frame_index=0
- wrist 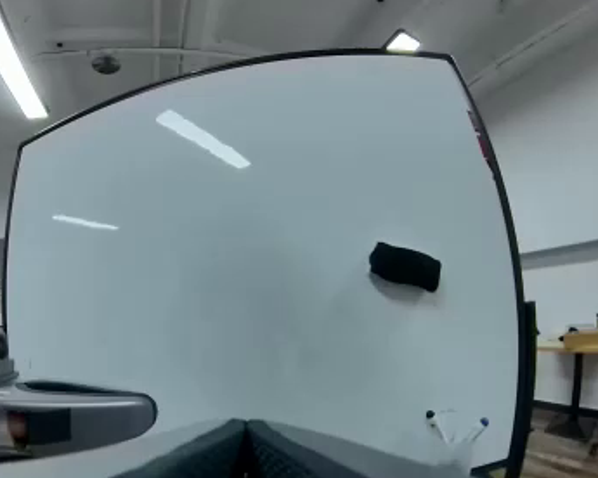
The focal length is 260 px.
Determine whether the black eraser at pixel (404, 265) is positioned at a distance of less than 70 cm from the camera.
yes

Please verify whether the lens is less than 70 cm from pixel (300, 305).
yes

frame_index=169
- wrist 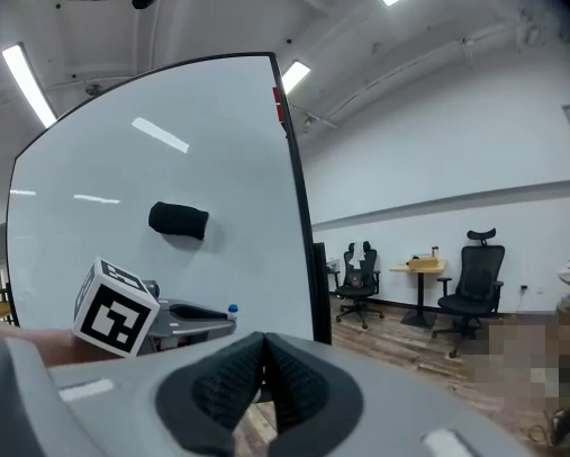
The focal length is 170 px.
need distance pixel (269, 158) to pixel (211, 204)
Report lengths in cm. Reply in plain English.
The Euclidean distance from pixel (269, 158) to pixel (211, 204) measures 15.7 cm.

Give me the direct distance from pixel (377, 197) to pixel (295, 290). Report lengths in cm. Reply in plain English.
The distance from pixel (377, 197) to pixel (295, 290) is 258.8 cm.

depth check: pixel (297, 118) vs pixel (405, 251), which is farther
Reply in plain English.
In this photo, of pixel (297, 118) and pixel (405, 251), the more distant one is pixel (297, 118).

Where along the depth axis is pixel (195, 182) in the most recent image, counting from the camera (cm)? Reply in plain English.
As far as I can tell, pixel (195, 182) in the most recent image is 32.2 cm from the camera.

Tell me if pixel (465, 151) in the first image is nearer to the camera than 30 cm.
no

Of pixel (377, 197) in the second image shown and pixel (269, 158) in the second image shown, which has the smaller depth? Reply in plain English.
Of pixel (377, 197) in the second image shown and pixel (269, 158) in the second image shown, the shallower in depth is pixel (269, 158) in the second image shown.

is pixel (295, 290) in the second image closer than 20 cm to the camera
no

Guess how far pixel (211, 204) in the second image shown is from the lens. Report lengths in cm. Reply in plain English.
The distance from the camera to pixel (211, 204) in the second image shown is 32.4 cm.

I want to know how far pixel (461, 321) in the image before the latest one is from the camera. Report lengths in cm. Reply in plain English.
The distance between the lens and pixel (461, 321) in the image before the latest one is 42.9 cm.

